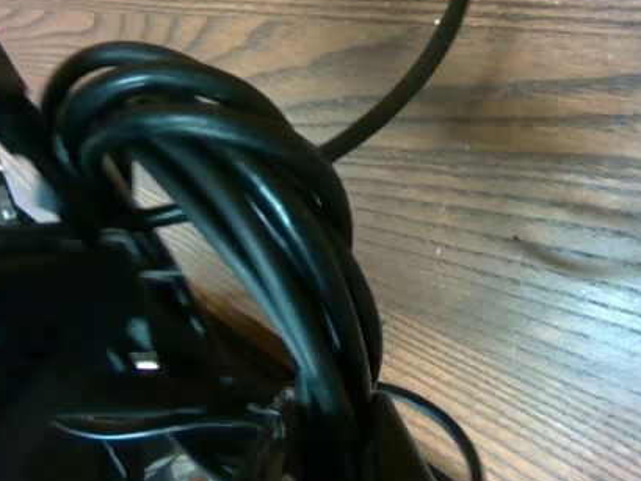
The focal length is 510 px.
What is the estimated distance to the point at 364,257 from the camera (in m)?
0.23

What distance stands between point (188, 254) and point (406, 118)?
0.753 ft

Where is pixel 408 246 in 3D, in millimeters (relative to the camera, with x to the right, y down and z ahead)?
(36, 2, 206)

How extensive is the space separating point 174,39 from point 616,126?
228 millimetres

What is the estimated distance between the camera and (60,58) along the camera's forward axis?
0.41 meters

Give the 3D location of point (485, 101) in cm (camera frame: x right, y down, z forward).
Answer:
(5.2, -4.4, 15.7)

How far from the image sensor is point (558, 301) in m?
0.16

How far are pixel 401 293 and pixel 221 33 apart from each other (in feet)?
0.49

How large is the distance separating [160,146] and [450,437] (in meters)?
0.20

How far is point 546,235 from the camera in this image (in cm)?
15.9

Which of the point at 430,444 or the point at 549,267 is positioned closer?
the point at 549,267

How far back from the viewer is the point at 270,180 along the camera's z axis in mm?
79

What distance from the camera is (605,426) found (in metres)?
0.17

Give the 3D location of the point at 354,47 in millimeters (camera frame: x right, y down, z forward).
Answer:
(13, -72, 187)

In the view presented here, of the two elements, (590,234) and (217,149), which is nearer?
(217,149)

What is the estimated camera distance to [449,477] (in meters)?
0.24

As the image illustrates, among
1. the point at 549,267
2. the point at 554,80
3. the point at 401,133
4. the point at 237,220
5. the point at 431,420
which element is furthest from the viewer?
the point at 431,420

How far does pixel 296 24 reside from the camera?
20.5 cm

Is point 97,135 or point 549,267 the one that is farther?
point 549,267

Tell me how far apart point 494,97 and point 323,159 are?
0.308ft

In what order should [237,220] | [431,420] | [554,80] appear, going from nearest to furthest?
1. [237,220]
2. [554,80]
3. [431,420]

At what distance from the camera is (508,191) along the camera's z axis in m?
0.16

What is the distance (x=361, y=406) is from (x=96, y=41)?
350 mm
